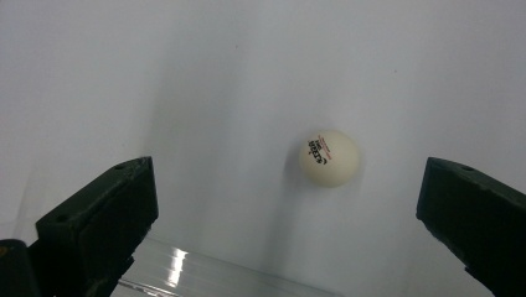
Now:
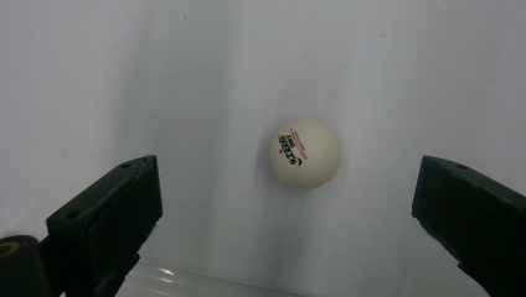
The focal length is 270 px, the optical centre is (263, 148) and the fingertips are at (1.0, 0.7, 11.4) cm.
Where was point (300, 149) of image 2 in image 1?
[326, 151]
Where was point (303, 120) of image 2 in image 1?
[329, 131]
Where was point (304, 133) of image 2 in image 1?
[329, 140]
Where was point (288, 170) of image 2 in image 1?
[314, 167]
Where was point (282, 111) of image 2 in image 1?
[310, 125]
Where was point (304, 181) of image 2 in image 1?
[326, 178]
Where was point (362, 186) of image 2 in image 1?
[375, 193]
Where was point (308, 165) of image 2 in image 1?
[331, 164]
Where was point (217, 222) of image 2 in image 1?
[239, 212]
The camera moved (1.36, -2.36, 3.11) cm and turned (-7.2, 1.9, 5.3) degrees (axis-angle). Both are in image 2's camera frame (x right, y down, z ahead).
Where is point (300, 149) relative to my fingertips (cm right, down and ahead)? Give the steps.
Match in image 1: (326, 151)
Lens distortion: small
Corrected for the turn = (326, 151) rotated by (7.2, -1.9, -5.3) degrees = (316, 112)
Disparity in y = 112 - 149 = -37 px
Pixels from centre = 112 - 148 = -36 px
Depth = (focal length · move down - pixels from centre · move ahead) / disparity = (270 · (-2.36) - (-36) · 3.11) / (-37) = (-637.2 - (-111.96)) / (-37) = -525.24 / (-37) = 14.2 cm
Right of the camera = (x - centre x) · depth / focal length = (300 - 263) · 14.2 / 270 = 1.9 cm
Down from the camera = (y - centre y) · depth / focal length = (149 - 148) · 14.2 / 270 = 0.1 cm
From the fingertips = (right, down, depth) - fingertips = (1.9, 0.1, 14.2) - (1.0, 0.7, 11.4) = (0.9, -0.6, 2.8) cm
Between the fingers? no
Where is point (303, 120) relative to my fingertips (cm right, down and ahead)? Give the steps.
Match in image 1: (329, 131)
Lens distortion: small
Corrected for the turn = (329, 131) rotated by (7.2, -1.9, -5.3) degrees = (317, 91)
Disparity in y = 91 - 120 = -29 px
Pixels from centre = 91 - 148 = -57 px
Depth = (focal length · move down - pixels from centre · move ahead) / disparity = (270 · (-2.36) - (-57) · 3.11) / (-29) = (-637.2 - (-177.27)) / (-29) = -459.93 / (-29) = 15.9 cm
Right of the camera = (x - centre x) · depth / focal length = (303 - 263) · 15.9 / 270 = 2.4 cm
Down from the camera = (y - centre y) · depth / focal length = (120 - 148) · 15.9 / 270 = -1.6 cm
From the fingertips = (right, down, depth) - fingertips = (2.4, -1.6, 15.9) - (1.0, 0.7, 11.4) = (1.4, -2.3, 4.5) cm
Between the fingers? no
